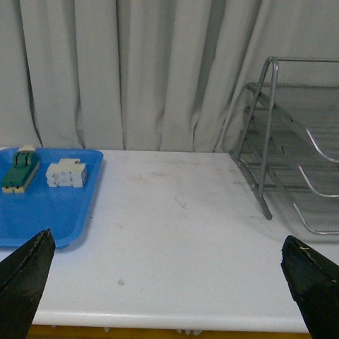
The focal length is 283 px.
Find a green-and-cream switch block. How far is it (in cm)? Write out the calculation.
Position in the image: (20, 172)
Edges: (11, 166), (33, 177)
Size in the image = √((33 − 11)² + (177 − 166)²) = 25 px
True size ≈ 5.4 cm
Distance from the camera = focal length × true size / size in the image = 283 × 5.4 / 25 = 61.1 cm
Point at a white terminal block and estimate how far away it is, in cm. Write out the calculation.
Position in the image: (66, 174)
Edges: (46, 173), (86, 173)
Size in the image = 86 − 46 = 40 px
True size ≈ 8.4 cm
Distance from the camera = focal length × true size / size in the image = 283 × 8.4 / 40 = 59.4 cm
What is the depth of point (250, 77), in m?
0.638
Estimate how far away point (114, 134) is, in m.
0.727
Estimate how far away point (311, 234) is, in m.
0.493
